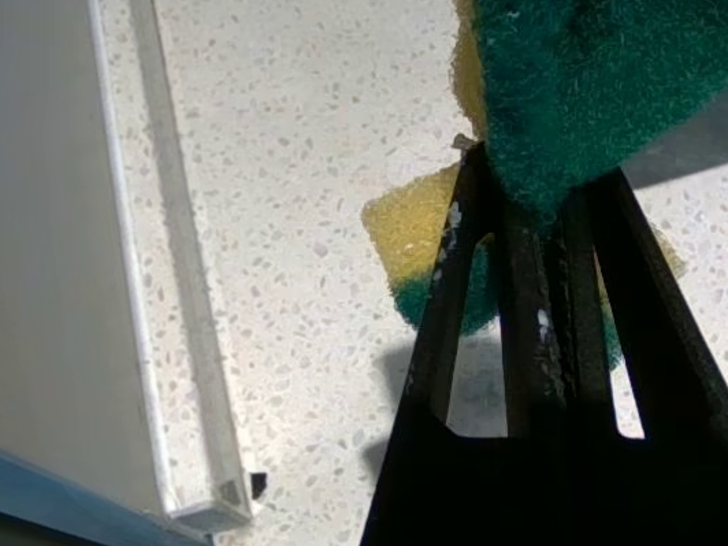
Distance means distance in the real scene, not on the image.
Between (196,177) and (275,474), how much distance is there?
12.7 centimetres

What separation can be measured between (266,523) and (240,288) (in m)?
0.089

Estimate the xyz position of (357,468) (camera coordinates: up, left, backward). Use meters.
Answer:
(-0.067, 0.001, -0.318)

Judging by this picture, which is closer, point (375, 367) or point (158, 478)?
point (158, 478)

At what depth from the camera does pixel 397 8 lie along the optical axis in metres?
0.399

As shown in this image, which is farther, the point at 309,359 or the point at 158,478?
the point at 309,359

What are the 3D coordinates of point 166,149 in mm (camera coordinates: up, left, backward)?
(49, 76, -353)

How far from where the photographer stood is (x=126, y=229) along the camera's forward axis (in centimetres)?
31.4

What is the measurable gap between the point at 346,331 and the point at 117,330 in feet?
0.304

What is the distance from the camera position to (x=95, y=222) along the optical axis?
0.284 m

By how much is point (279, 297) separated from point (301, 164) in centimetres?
5.9

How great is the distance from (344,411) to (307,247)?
0.224 feet

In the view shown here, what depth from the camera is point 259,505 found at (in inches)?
12.45

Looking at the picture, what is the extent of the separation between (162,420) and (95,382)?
4.3 centimetres

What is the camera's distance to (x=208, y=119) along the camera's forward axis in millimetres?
384

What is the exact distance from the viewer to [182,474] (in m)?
0.278

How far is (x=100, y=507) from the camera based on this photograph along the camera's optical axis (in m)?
0.235

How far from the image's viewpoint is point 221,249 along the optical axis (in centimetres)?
35.9

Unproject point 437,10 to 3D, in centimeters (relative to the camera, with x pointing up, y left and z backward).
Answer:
(12.0, -3.4, -39.8)

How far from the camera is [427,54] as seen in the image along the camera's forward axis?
38.8 centimetres
